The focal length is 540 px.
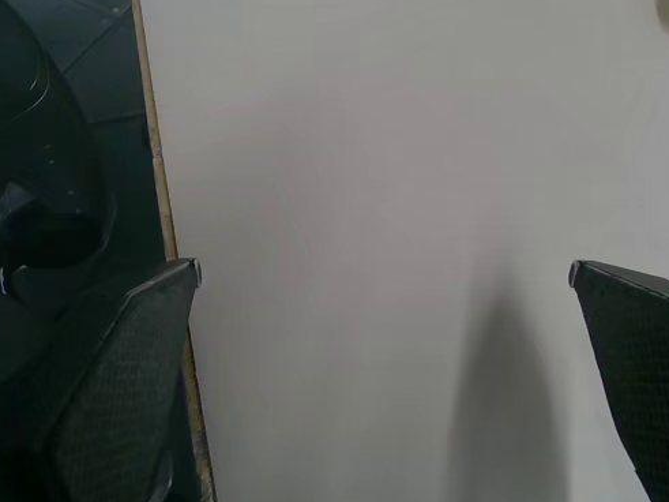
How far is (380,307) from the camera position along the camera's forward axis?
0.377 ft

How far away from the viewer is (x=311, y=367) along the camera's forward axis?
10.9 centimetres

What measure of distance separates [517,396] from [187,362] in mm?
66

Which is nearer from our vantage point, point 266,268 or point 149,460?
point 149,460

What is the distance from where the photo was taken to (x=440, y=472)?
102 millimetres

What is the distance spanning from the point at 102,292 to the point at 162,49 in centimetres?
9.7

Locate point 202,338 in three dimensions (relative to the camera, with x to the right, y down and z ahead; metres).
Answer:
(-0.026, 0.017, 0.109)

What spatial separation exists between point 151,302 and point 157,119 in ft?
0.24

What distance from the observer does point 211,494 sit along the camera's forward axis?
95 millimetres

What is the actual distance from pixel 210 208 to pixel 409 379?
0.06 metres

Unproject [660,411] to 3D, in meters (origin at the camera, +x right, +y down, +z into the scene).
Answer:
(0.045, 0.022, 0.073)

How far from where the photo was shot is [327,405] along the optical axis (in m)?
0.10

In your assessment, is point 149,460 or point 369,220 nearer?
point 149,460

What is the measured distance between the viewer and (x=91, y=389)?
62mm

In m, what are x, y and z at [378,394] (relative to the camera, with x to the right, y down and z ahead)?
(0.009, 0.028, 0.107)

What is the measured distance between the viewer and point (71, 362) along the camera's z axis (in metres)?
0.06

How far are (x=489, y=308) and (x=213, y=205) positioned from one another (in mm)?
66

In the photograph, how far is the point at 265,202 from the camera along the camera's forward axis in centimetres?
12.7

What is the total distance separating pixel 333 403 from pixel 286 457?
0.01 m

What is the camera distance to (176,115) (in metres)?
0.14
